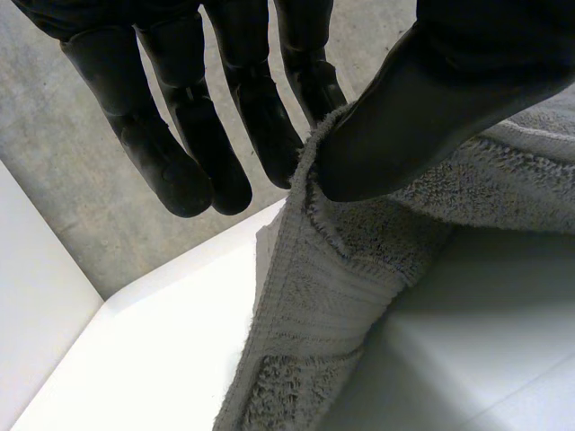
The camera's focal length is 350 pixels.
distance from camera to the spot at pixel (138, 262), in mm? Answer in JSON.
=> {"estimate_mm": 625}
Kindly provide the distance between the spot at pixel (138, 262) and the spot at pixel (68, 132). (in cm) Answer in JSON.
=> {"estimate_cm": 24.3}
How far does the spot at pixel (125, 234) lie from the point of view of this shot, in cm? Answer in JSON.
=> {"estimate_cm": 61.2}
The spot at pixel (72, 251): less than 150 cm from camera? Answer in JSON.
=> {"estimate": true}
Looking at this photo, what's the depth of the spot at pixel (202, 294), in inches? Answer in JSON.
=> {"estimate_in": 16.5}
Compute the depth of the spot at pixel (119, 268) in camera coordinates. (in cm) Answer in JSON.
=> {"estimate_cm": 62.1}
